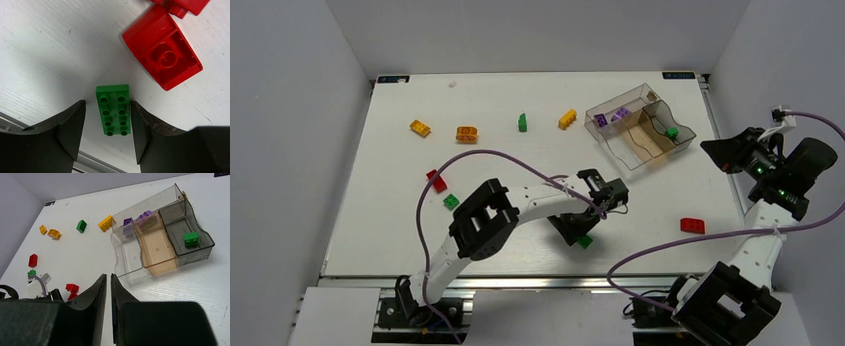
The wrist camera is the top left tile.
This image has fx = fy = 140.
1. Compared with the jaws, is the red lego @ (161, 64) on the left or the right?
right
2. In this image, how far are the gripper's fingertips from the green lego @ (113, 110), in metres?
0.010
